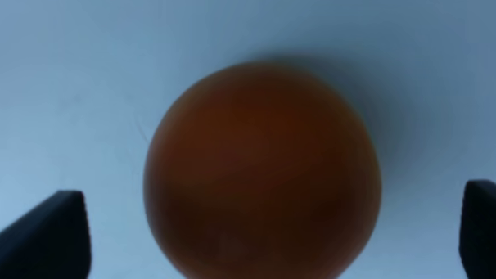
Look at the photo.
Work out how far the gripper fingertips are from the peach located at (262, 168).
It's 0.011 m.
